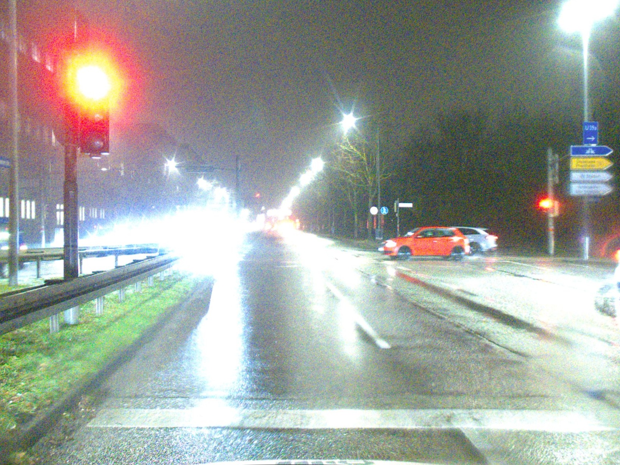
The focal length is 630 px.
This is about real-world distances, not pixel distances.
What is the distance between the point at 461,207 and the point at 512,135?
1121 cm

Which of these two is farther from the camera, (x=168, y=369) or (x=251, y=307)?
(x=251, y=307)

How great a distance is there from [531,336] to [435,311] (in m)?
2.75

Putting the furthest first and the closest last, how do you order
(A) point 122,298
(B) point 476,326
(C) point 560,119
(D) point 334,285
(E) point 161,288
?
(C) point 560,119
(D) point 334,285
(E) point 161,288
(A) point 122,298
(B) point 476,326

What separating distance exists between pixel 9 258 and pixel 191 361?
9.05 metres

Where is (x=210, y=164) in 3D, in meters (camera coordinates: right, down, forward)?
(-7.24, -4.67, 45.20)

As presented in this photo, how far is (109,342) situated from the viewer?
7.15m

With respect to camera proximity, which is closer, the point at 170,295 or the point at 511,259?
the point at 170,295

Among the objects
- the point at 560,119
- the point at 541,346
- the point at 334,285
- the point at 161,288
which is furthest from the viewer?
the point at 560,119

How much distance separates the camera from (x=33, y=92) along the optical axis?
61.3 m

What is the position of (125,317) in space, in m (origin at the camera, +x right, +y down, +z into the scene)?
(-2.71, 1.20, 9.15)

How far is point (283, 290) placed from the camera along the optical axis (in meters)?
15.1

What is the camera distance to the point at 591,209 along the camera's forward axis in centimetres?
5140

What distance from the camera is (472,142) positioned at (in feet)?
231

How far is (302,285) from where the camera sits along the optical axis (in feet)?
54.9

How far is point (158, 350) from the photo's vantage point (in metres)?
7.88

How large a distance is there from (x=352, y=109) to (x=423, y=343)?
52.1 metres

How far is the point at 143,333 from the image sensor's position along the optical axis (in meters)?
8.18

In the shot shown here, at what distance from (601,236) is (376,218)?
17.2 metres

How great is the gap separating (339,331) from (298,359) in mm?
2056

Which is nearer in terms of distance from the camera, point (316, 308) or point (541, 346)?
point (541, 346)

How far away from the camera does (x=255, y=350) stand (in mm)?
8065

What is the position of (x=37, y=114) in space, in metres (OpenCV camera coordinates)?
(-27.69, -11.39, 62.81)
